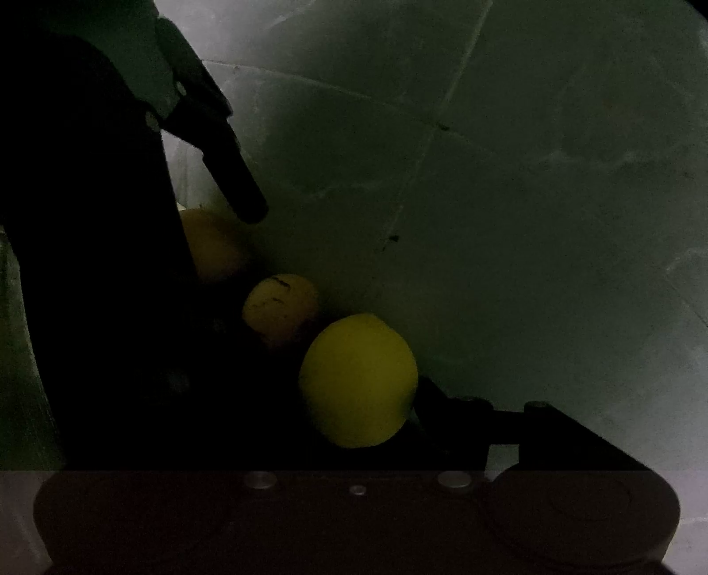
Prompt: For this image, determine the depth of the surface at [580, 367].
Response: 134 millimeters

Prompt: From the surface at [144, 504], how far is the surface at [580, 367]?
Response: 170 millimeters

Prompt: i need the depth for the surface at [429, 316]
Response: 173 millimeters

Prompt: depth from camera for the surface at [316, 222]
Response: 191 millimeters

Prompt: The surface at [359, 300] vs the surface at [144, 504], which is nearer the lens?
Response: The surface at [144, 504]

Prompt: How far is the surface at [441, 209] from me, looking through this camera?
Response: 149 millimeters

